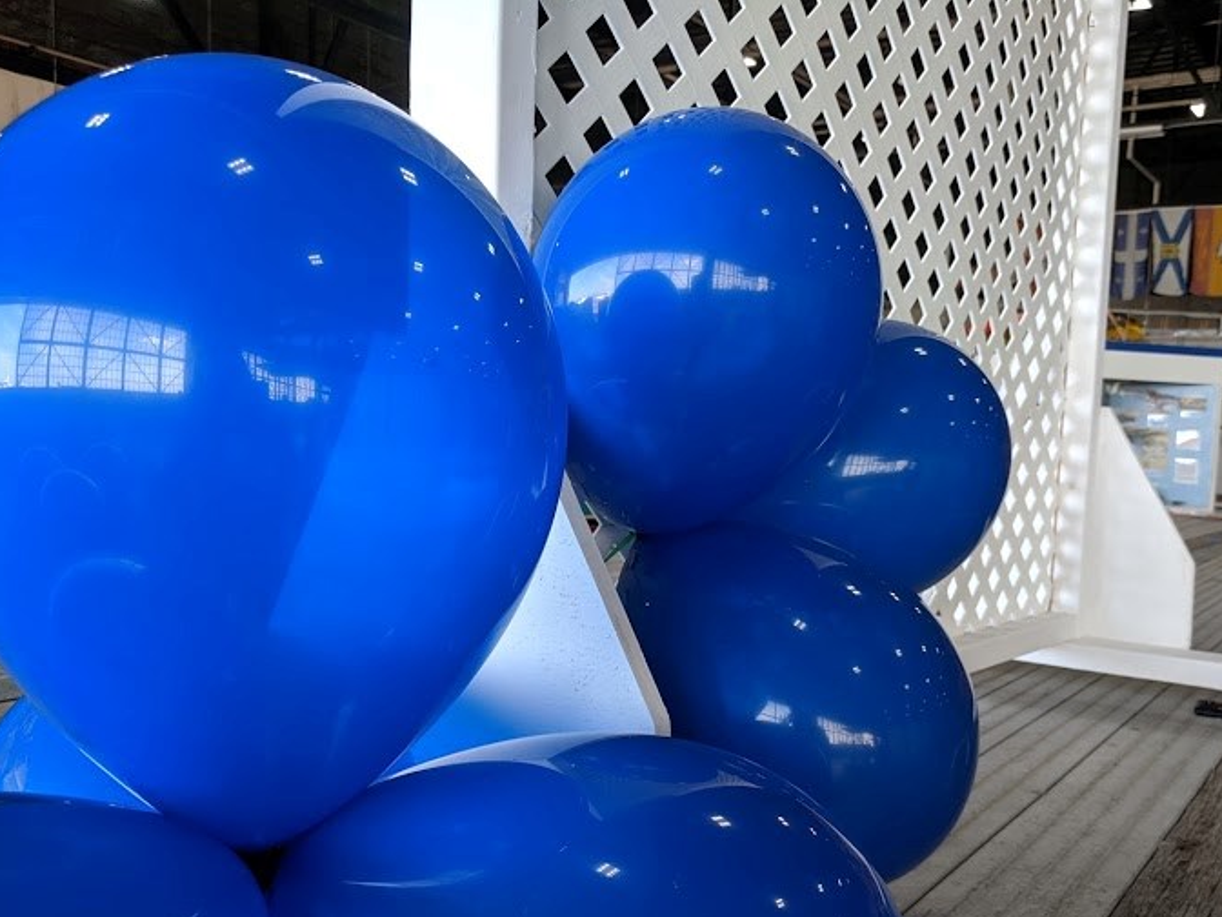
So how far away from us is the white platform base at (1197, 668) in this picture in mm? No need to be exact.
2324 mm

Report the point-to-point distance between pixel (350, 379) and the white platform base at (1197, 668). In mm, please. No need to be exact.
1630 mm

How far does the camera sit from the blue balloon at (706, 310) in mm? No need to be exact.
1124 mm

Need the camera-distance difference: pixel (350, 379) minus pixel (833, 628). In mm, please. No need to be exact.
-212 mm

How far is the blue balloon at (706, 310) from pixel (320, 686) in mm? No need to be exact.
364 mm

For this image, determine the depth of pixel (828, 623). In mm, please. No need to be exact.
1165 mm

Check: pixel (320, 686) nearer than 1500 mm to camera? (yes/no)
yes

